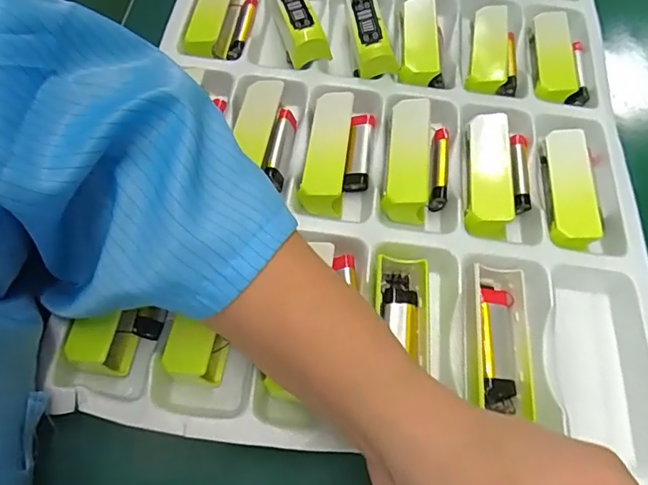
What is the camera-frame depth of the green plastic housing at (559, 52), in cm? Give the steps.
Edges: (554, 11), (557, 103)
True span across the line of sight: about 6.5 cm
Apparent span = sqrt((557 - 554)^2 + (103 - 11)^2) = 92 px
Focal length: about 510 px
Distance = focal length * true span / apparent span = 510 * 6.5 / 92 = 36.0 cm
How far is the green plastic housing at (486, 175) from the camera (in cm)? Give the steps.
Edges: (490, 114), (489, 238)
True span across the line of sight: about 7.5 cm
Apparent span = sqrt((490 - 489)^2 + (238 - 114)^2) = 124 px
Distance = focal length * true span / apparent span = 510 * 7.5 / 124 = 30.8 cm
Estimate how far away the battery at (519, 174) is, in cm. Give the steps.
Edges: (518, 133), (523, 213)
True span across the line of sight: about 5.1 cm
Apparent span = sqrt((523 - 518)^2 + (213 - 133)^2) = 80 px
Distance = focal length * true span / apparent span = 510 * 5.1 / 80 = 32.5 cm
